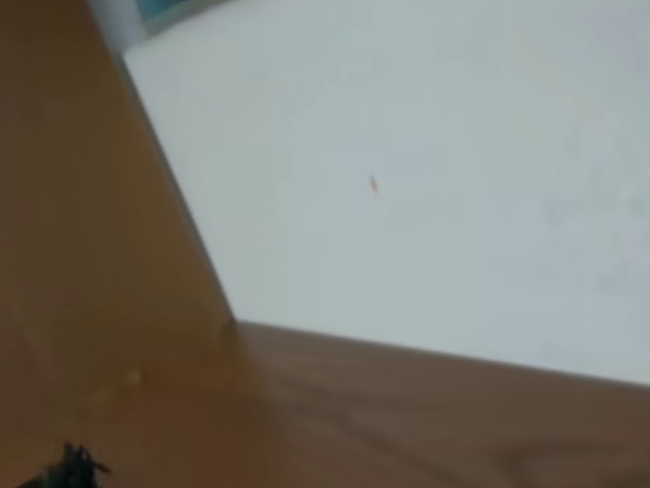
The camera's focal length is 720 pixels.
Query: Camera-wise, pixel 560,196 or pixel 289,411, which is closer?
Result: pixel 560,196
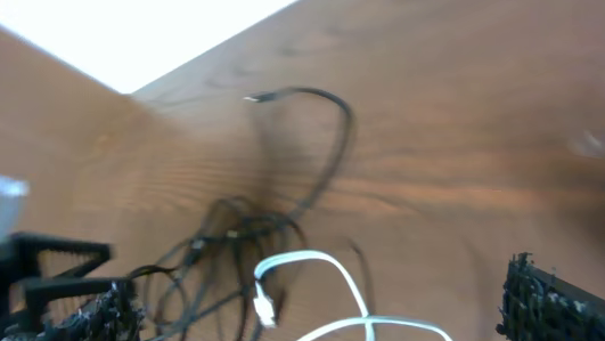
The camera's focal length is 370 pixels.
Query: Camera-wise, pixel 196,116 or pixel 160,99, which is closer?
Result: pixel 196,116
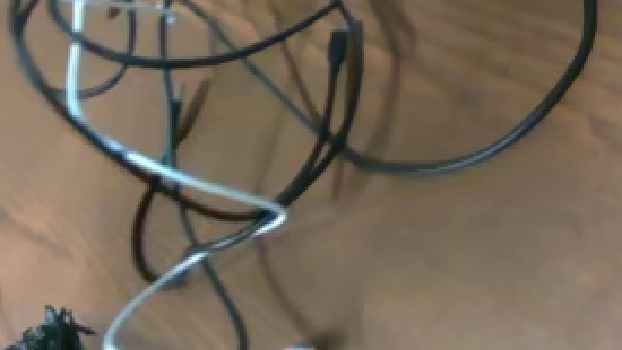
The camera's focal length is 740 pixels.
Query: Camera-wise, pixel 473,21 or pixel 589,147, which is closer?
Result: pixel 589,147
